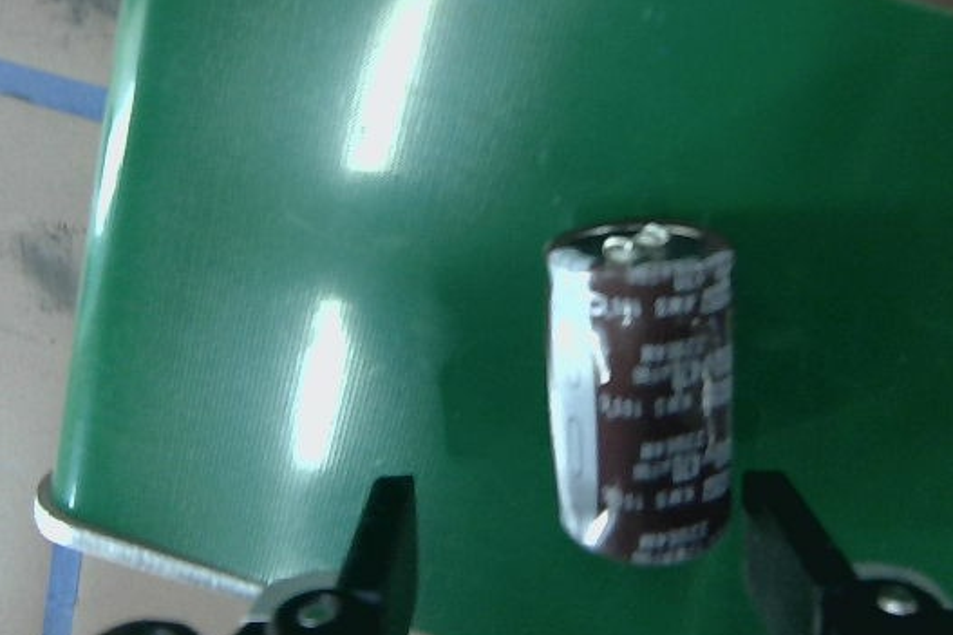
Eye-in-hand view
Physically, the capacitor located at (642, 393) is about 55mm in length.
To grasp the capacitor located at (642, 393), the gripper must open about 30mm.
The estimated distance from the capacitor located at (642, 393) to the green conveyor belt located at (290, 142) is 78mm.
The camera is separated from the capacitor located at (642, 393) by 124mm.
